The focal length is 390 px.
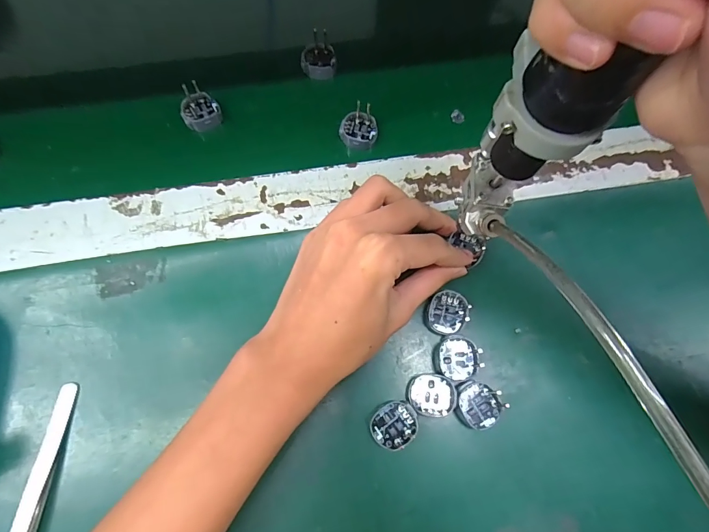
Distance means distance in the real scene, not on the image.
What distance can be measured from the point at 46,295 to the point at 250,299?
13.1 centimetres

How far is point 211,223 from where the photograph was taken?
0.274 metres

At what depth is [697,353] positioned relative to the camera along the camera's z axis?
25.4cm

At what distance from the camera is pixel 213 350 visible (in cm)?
25.3

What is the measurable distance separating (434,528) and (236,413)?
0.133m

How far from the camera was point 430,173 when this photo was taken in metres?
0.290

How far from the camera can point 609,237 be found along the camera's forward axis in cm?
27.0

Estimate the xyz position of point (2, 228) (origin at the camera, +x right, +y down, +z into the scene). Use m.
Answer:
(-0.244, -0.026, 0.269)

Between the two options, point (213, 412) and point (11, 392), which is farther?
point (11, 392)

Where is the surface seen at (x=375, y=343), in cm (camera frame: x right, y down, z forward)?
(1.2, 4.4, 21.8)

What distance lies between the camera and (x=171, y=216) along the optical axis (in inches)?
10.85

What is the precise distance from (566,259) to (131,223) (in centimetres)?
31.0

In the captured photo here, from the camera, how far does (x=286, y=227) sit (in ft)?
0.904

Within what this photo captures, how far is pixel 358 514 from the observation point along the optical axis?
0.738ft

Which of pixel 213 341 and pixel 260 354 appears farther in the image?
pixel 213 341

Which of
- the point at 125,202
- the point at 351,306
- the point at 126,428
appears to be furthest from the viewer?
the point at 125,202

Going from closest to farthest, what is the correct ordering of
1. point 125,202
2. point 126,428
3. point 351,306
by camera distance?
1. point 351,306
2. point 126,428
3. point 125,202

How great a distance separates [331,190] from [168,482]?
20.1 cm

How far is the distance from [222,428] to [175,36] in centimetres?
114.5

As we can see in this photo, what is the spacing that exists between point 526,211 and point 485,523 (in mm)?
206

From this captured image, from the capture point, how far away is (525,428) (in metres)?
0.242

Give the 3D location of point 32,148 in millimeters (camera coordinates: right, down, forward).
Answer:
(-249, -91, 300)

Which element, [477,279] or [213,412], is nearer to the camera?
[213,412]
